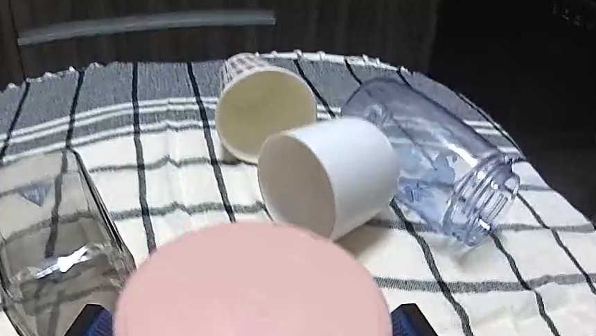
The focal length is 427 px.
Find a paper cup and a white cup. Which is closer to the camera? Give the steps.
Paper cup: at (263, 116), depth: about 30.2 cm
White cup: at (329, 175), depth: about 21.0 cm
Depths: 21.0 < 30.2
Closer: white cup
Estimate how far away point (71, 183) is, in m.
0.205
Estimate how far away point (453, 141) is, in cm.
24.0
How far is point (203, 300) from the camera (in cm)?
8.7
